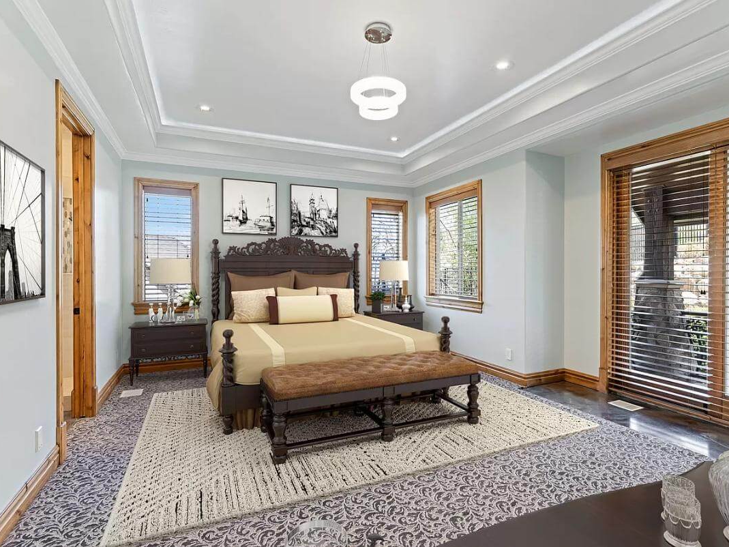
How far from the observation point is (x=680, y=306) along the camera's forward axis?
3522 millimetres

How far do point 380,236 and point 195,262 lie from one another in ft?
8.59

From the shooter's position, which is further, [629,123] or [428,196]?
[428,196]

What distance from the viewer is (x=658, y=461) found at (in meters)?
2.61

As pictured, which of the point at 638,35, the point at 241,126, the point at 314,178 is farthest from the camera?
the point at 314,178

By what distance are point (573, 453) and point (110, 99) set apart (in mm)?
4403

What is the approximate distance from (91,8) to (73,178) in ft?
5.40

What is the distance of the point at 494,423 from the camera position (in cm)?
326

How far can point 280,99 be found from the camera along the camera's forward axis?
3.97 metres

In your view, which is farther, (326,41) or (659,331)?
(659,331)

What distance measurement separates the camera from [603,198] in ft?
13.5

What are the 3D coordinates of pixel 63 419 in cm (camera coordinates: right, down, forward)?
(-194, 94, 273)

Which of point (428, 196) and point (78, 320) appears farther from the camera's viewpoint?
point (428, 196)

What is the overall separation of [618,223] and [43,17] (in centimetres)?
472

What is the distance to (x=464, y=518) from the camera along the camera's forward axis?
2.04 metres

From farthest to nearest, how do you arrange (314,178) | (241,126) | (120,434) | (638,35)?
(314,178)
(241,126)
(120,434)
(638,35)

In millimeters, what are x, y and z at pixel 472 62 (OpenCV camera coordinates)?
(853, -1654, 3211)

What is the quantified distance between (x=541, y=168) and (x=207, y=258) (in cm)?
413

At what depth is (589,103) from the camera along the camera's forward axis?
3.39 meters

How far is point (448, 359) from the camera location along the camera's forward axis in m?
3.26

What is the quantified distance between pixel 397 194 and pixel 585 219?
283cm

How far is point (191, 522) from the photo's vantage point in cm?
203

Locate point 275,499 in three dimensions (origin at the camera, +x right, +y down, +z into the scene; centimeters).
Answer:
(-47, 121, 222)
